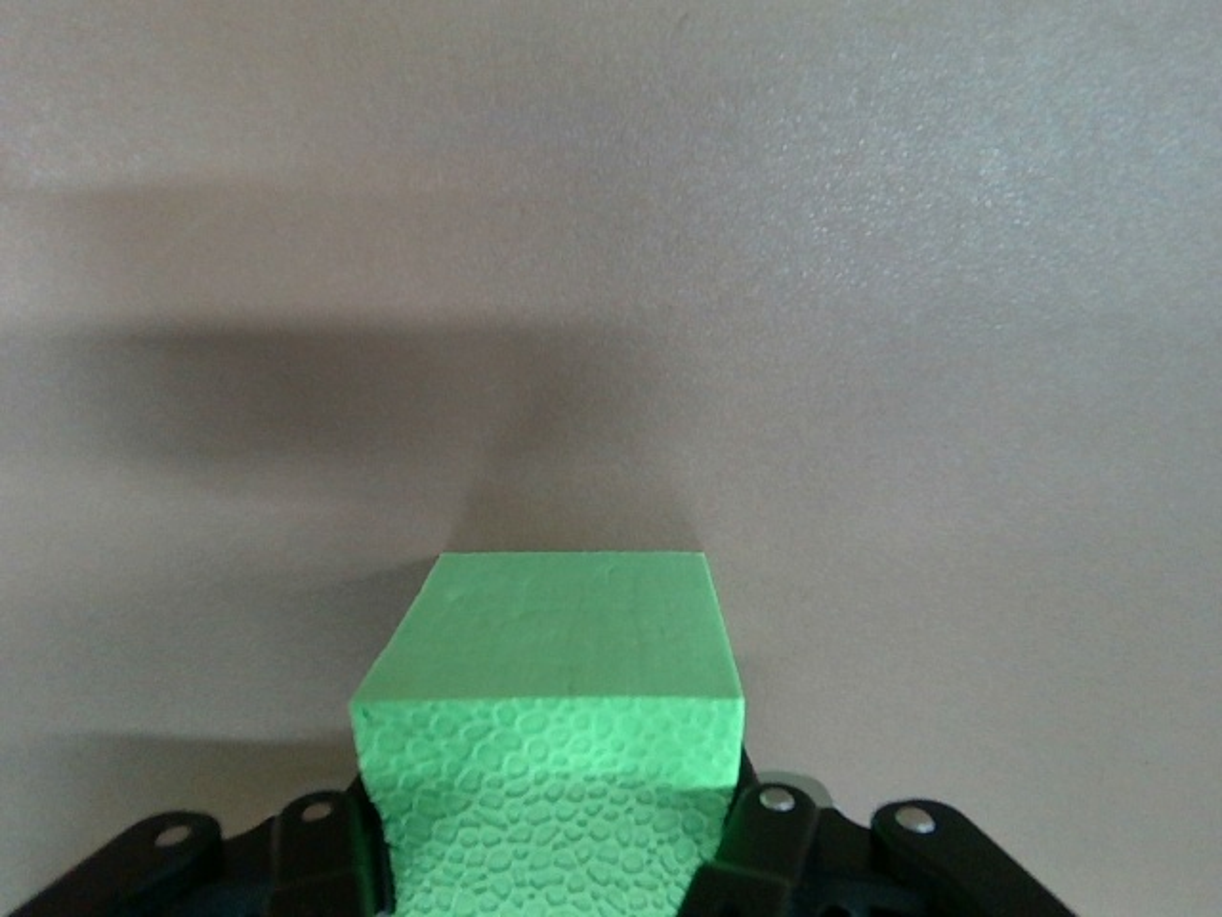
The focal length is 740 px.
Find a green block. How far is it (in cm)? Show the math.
Position in the image: (548, 707)
Edges: (356, 734), (741, 734)
Apparent span = 741 - 356 = 385 px
Physical span: about 5.6 cm
Distance from the camera = focal length * physical span / apparent span = 740 * 5.6 / 385 = 10.8 cm
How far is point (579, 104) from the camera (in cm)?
14.2
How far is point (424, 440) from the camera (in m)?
0.159
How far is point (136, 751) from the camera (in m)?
0.180
